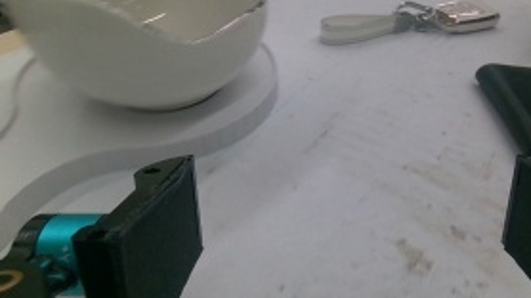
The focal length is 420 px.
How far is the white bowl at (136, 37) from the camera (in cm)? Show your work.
Actual span ≈ 12.1 cm
Edge pixels: (18, 27), (262, 27)
Span in the image = 262 - 18 = 244 px
Depth = focal length * actual span / span in the image = 420 * 12.1 / 244 = 20.8 cm
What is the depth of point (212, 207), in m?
0.217
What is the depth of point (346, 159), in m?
0.251
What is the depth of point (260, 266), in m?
0.193
